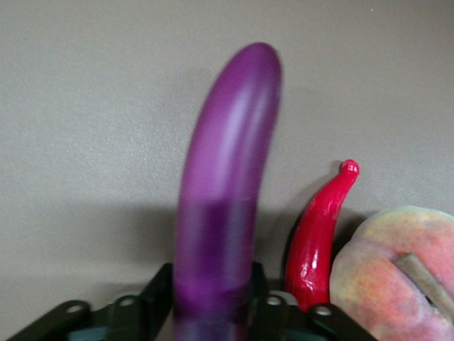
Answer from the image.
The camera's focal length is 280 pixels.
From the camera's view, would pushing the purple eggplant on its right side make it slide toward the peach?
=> No.
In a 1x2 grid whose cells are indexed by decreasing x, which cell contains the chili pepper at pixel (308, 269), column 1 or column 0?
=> Column 0.
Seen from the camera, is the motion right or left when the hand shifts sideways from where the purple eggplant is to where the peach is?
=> Right.
